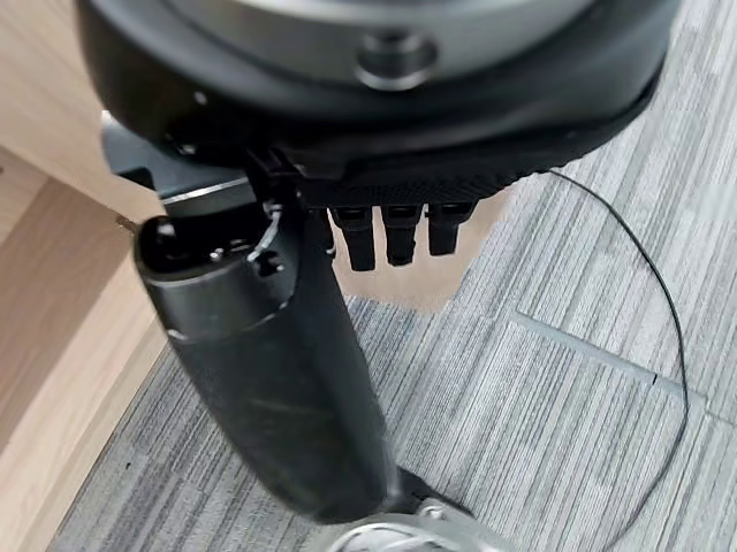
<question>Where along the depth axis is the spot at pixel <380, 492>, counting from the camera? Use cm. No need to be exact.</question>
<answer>around 16 cm</answer>
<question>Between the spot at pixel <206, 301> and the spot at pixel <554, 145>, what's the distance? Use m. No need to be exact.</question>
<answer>around 0.07 m</answer>
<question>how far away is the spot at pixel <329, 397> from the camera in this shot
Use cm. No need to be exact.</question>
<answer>around 12 cm</answer>
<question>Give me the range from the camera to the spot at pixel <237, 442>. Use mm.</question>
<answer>around 124 mm</answer>
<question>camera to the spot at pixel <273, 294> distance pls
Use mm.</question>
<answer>around 72 mm</answer>
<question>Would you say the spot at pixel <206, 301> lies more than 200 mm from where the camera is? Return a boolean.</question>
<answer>false</answer>
